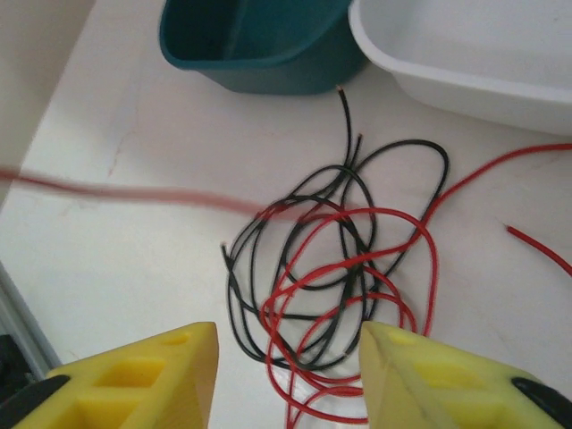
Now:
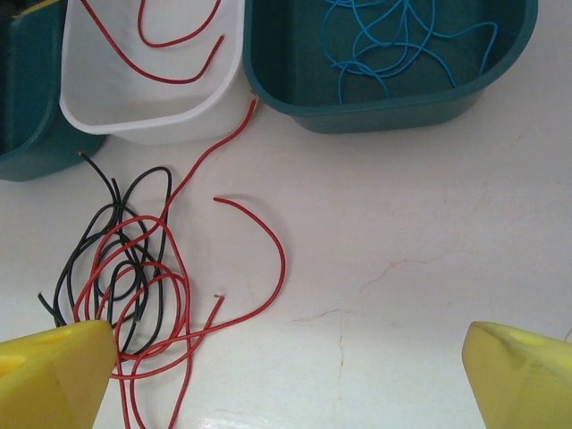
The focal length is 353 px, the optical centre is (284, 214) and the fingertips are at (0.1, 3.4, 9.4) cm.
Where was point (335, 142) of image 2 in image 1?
out of view
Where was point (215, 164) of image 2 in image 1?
[530, 174]
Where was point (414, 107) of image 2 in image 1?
out of view
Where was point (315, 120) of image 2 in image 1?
out of view
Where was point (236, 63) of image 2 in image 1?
out of view
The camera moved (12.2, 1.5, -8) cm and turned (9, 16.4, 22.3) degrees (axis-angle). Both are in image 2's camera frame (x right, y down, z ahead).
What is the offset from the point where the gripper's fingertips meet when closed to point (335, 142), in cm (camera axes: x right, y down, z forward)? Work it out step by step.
Same point in image 1: out of view, so can't triangulate
Depth by eye ≈ 26.8 cm
Right of the camera = (x - centre x) × depth / focal length = (335 - 284) × 26.8 / 353 = 3.9 cm
Down from the camera = (y - centre y) × depth / focal length = (142 - 214) × 26.8 / 353 = -5.5 cm
From the fingertips = (right, down, depth) - fingertips = (3.9, -5.5, 26.8) - (0.1, 3.4, 9.4) = (3.8, -8.9, 17.4) cm
Would closing now pinch that exact spot? no
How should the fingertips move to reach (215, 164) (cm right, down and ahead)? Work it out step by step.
Same point in image 1: (530, 174)
Lens distortion: small
With the camera's turn undone = (530, 174) rotated by (-9, -16.4, -22.3) degrees = (383, 171)
Parallax in x = 383 - 215 = 168 px
Pixels from centre = 383 - 284 = 99 px
Depth = (focal length × move right - pixels from centre × move ahead) / parallax = (353 × 12.2 - 99 × (-8)) / 168 = (4306.6 - (-792)) / 168 = 5098.6 / 168 = 30.3 cm
Right of the camera = (x - centre x) × depth / focal length = (215 - 284) × 30.3 / 353 = -5.9 cm
Down from the camera = (y - centre y) × depth / focal length = (164 - 214) × 30.3 / 353 = -4.3 cm
From the fingertips = (right, down, depth) - fingertips = (-5.9, -4.3, 30.3) - (0.1, 3.4, 9.4) = (-6.0, -7.7, 20.9) cm
Would closing now pinch that exact spot? no
